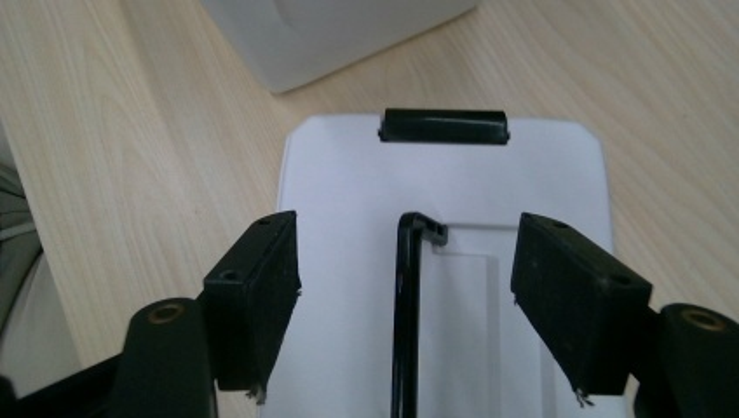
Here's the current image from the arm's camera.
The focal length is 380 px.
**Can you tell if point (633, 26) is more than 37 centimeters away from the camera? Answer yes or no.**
no

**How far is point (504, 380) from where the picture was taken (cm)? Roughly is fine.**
Maybe 18 centimeters.

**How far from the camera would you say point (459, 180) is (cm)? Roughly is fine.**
20 centimeters, roughly.

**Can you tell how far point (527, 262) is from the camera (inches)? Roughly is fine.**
About 4 inches.

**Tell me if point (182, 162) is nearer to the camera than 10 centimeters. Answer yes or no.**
no

